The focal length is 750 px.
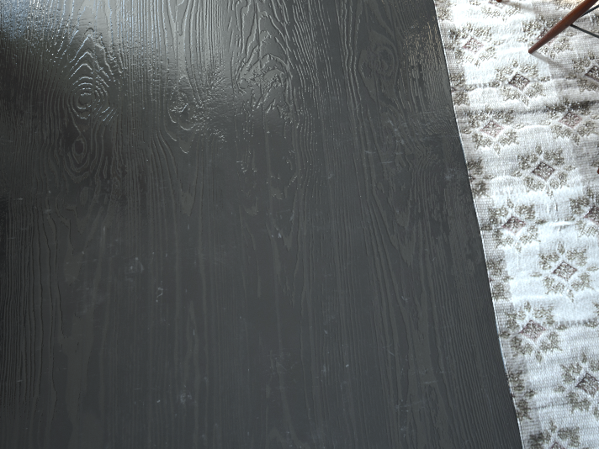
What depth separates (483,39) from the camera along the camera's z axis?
2.00 m

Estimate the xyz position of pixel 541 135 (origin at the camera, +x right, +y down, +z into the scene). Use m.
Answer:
(0.61, -0.23, 1.87)

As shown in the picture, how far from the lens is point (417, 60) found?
6.55 feet

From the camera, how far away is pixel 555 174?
1.83m

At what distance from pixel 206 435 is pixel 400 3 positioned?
4.13 feet

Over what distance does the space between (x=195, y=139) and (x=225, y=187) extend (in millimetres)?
168

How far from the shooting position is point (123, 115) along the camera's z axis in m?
2.02

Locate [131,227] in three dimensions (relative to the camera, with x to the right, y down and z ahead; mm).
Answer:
(-421, 7, 1893)

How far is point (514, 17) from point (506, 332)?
0.89 meters

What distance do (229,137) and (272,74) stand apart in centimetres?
22

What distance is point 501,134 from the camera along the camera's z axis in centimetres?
188

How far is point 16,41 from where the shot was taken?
215cm

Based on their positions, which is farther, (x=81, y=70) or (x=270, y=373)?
(x=81, y=70)

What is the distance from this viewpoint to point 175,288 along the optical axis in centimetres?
182

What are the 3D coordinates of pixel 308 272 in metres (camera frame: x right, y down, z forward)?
(0.02, 0.12, 1.80)

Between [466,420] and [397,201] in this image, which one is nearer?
[466,420]

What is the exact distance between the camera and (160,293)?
182 cm

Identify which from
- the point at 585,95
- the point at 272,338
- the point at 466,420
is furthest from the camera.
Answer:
the point at 585,95

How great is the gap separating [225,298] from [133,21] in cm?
89

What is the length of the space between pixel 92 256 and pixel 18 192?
11.1 inches

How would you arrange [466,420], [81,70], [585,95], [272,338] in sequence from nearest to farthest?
[466,420] < [272,338] < [585,95] < [81,70]

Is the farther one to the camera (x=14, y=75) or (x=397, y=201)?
(x=14, y=75)

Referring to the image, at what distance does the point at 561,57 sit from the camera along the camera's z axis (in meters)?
1.95
